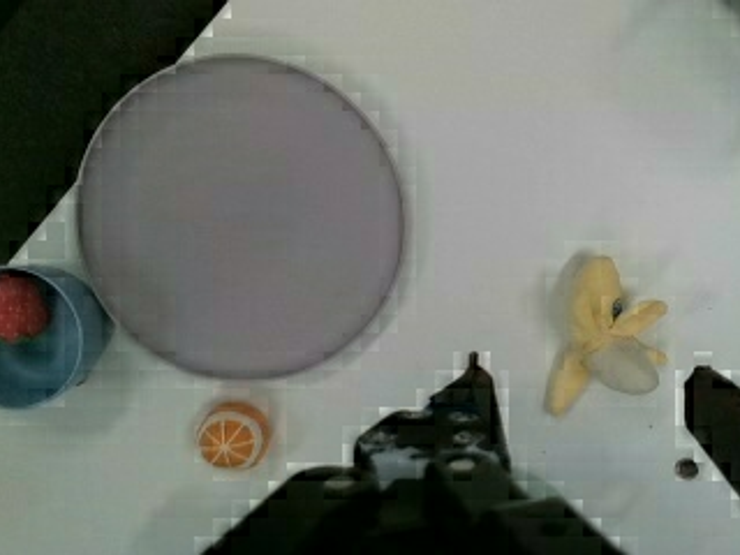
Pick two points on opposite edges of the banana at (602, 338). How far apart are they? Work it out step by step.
True size ≈ 7.3 cm
Opposite edges: (559, 333), (651, 344)
Apparent size = √((651 - 559)² + (344 - 333)²) = 93 px
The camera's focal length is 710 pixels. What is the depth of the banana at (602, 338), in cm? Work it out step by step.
Depth = focal length · true size / apparent size = 710 · 7.3 / 93 = 55.7 cm
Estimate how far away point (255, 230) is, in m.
0.547
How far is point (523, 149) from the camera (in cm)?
56.1
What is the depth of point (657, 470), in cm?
55.7
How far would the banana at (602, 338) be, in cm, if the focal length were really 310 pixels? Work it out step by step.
Depth = focal length · true size / apparent size = 310 · 7.3 / 93 = 24.3 cm
